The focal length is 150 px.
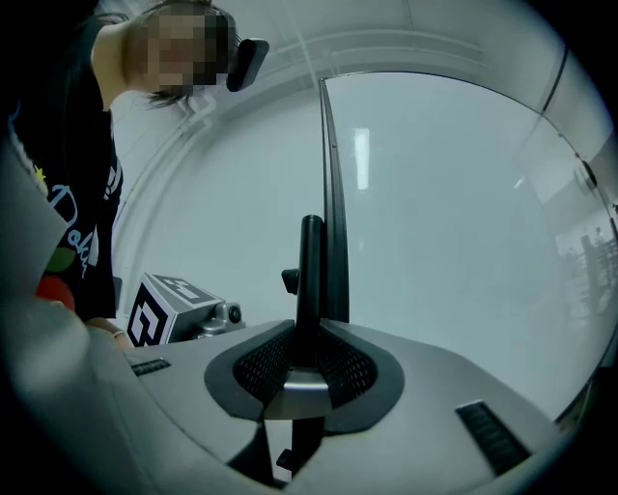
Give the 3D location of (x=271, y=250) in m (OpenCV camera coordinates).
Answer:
(-0.165, 0.021, 0.626)

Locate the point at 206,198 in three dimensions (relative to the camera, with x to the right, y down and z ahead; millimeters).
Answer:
(-781, -359, 943)

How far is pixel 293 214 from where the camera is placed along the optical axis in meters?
0.659

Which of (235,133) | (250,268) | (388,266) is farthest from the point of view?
(235,133)

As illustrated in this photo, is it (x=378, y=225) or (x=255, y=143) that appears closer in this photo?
(x=378, y=225)

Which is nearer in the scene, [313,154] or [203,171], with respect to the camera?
[313,154]

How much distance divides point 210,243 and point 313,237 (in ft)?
2.864

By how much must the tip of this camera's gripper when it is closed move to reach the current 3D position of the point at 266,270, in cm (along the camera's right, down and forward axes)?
(-17.4, 4.9, 49.5)

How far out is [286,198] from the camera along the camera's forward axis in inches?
27.69

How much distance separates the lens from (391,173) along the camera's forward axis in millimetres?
567

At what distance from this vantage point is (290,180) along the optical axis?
741 mm

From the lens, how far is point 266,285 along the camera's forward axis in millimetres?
579

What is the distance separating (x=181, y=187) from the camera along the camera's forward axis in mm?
1127

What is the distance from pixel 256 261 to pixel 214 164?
1.133m

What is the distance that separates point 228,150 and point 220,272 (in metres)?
1.175

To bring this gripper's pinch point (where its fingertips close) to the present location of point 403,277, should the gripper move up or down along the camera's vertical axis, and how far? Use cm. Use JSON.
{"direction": "down", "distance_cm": 5.4}

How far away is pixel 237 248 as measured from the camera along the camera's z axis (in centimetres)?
68.9

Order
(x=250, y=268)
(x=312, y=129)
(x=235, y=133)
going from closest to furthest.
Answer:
(x=250, y=268) → (x=312, y=129) → (x=235, y=133)

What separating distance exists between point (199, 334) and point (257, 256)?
1.826 ft

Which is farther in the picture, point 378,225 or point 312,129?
point 312,129

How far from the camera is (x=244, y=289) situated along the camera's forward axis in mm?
602

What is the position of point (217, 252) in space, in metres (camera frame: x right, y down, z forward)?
(-0.500, 0.036, 0.721)

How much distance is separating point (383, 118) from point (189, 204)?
160.3 centimetres

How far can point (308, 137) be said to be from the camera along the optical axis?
84.2cm

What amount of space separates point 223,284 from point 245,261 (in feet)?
0.553

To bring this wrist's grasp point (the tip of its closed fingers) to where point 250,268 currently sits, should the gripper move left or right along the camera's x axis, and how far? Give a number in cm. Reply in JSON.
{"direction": "left", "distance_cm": 25.9}

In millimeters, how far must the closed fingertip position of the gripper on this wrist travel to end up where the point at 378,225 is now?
495
